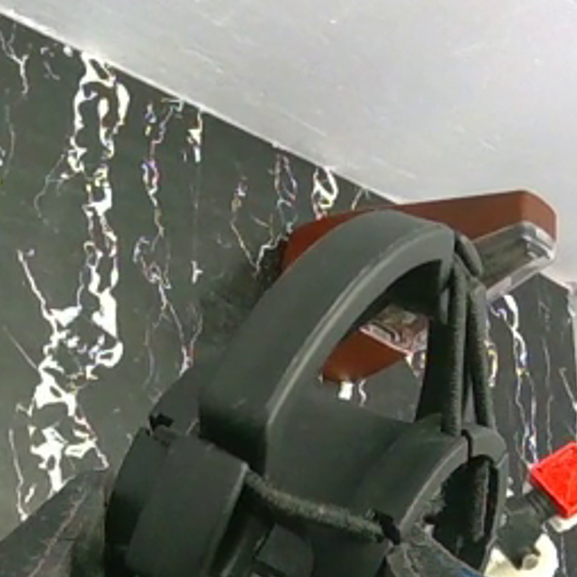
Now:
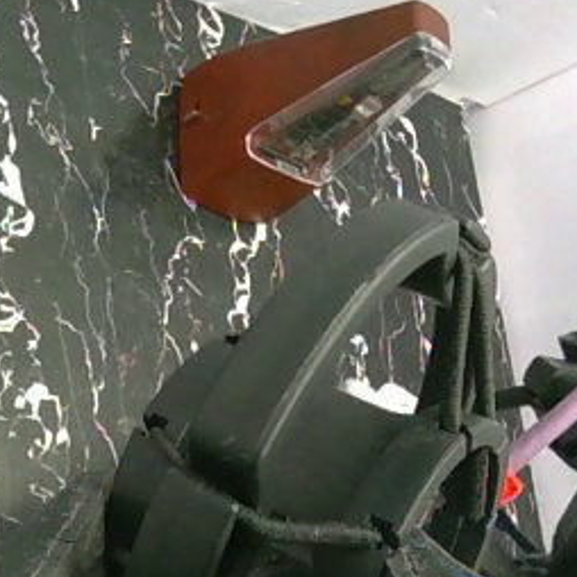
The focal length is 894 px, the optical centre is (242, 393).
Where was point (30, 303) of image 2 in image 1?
[104, 431]
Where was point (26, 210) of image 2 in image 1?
[116, 341]
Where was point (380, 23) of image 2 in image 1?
[488, 207]
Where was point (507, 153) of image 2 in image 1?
out of view
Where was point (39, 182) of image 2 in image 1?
[134, 317]
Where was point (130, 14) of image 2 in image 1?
[248, 169]
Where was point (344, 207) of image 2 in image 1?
hidden
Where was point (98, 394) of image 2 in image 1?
hidden
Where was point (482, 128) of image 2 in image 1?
out of view
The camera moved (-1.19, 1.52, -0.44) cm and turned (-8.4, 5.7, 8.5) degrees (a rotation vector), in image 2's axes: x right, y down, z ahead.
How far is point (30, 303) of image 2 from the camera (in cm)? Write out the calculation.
Same point in image 1: (104, 431)
Lens distortion: small
With the camera's turn undone = (104, 431) rotated by (8.4, -5.7, -8.5) degrees = (8, 327)
Parallax in y = 327 - 303 = 24 px
Pixels from centre = 327 - 393 = -66 px
Depth = (focal length * move down - pixels from centre * move ahead) / parallax = (894 * 1.52 - (-66) * (-0.44)) / 24 = (1358.88 - 29.04) / 24 = 1329.84 / 24 = 55.4 cm
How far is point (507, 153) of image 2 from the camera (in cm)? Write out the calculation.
Same point in image 1: out of view, so can't triangulate
Estimated depth: about 98.2 cm
